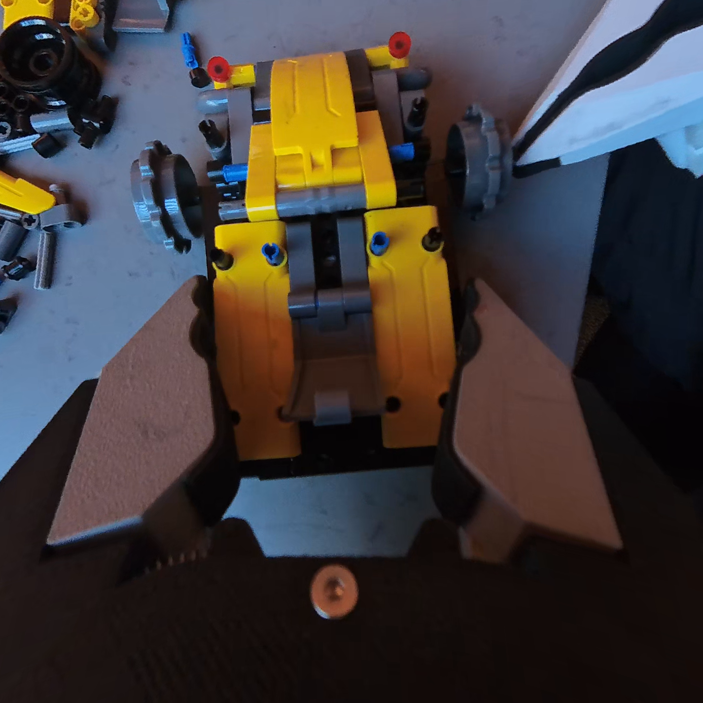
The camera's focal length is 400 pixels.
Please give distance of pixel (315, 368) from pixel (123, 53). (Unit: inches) 6.7 inches
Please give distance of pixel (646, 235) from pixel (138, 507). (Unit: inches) 12.7 inches
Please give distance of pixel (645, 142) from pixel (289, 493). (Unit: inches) 11.9 inches
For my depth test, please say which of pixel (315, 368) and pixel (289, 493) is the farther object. Pixel (289, 493)
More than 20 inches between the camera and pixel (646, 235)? No
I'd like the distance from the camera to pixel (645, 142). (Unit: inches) 9.9 inches
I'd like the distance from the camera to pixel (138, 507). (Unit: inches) 2.5 inches
